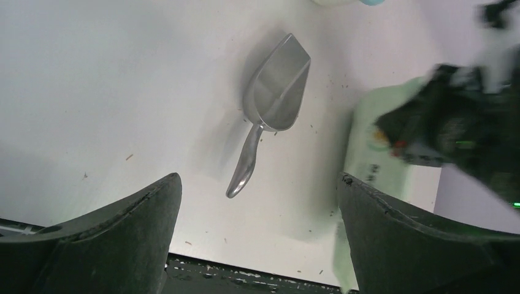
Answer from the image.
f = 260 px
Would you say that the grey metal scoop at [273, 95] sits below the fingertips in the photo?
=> no
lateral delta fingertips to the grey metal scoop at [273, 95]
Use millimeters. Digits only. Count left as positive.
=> -20
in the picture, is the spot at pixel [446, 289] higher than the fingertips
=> no
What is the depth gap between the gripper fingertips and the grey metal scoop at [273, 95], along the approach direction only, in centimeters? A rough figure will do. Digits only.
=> 22
